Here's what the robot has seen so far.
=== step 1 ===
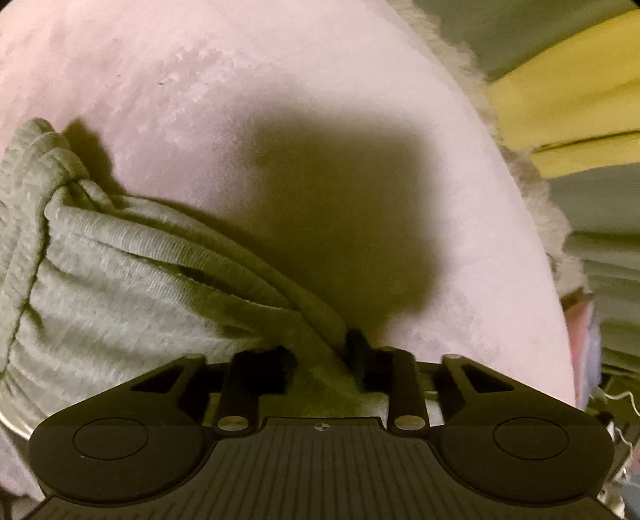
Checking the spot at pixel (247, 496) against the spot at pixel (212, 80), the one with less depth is the spot at pixel (247, 496).
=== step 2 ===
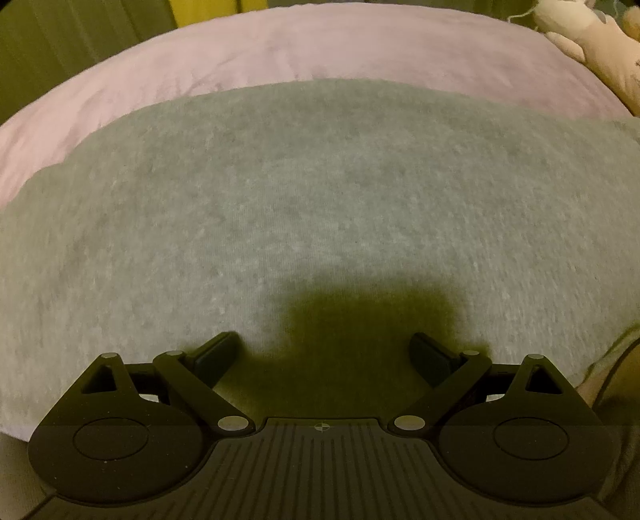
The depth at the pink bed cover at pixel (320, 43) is 29.4 centimeters.
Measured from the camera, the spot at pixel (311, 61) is 27.8 centimeters away.
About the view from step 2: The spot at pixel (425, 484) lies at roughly 4.2 centimeters from the camera.
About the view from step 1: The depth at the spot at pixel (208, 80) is 16.3 centimeters.
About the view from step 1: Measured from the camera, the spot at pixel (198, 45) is 15.8 centimeters away.
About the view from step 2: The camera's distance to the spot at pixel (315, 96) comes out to 19.7 centimeters.
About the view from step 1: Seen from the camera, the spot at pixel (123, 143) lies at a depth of 16.1 centimeters.
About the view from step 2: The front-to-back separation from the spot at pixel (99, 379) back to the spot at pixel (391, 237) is 8.9 centimeters.
